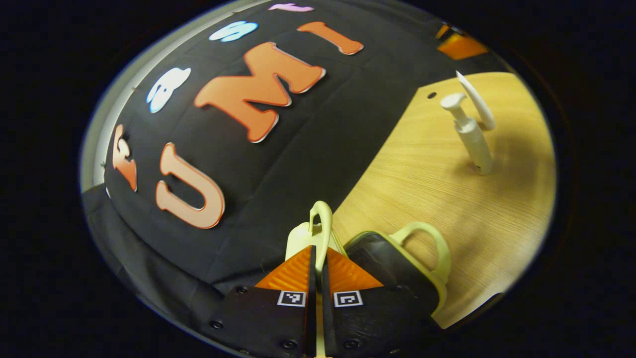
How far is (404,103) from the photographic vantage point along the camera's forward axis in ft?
1.928

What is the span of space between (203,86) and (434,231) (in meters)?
0.814

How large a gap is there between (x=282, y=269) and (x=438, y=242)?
30.3cm

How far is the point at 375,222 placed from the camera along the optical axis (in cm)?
45.6

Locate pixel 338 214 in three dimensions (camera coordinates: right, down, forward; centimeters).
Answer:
(9.3, 16.4, 67.9)

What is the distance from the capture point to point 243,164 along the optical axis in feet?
1.641

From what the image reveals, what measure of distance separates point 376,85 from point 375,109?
129mm

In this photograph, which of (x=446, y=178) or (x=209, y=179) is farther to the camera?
(x=209, y=179)

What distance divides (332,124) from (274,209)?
1.398 ft

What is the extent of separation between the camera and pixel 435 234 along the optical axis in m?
0.243

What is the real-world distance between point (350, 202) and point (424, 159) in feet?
1.173

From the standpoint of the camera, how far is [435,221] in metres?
0.274

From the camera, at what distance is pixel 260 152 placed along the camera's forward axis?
504 millimetres

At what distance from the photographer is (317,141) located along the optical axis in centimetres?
55.5

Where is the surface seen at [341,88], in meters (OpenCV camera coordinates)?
(0.090, -0.392, 0.495)

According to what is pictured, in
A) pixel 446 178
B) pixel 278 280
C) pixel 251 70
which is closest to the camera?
pixel 278 280

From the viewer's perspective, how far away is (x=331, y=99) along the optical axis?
20.37 inches

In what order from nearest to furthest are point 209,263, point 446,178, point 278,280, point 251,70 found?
point 278,280 < point 446,178 < point 251,70 < point 209,263

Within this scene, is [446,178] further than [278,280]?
Yes

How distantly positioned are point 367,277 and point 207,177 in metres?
0.565

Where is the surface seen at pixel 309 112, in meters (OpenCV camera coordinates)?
(-0.027, -0.277, 0.510)

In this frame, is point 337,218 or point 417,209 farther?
point 337,218

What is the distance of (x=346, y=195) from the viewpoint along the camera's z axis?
66.6 centimetres
